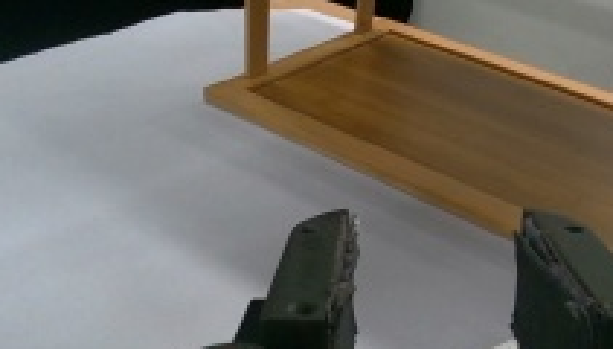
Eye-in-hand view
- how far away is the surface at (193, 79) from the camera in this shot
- Depth: 49.7 cm.
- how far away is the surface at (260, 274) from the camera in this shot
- Depth: 31.5 cm.
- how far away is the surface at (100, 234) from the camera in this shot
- Depth: 34.1 cm.
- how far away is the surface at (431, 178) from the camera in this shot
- Depth: 37.7 cm.
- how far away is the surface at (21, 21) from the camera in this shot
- Depth: 121.7 cm.
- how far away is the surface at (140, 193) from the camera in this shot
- Depth: 37.2 cm.
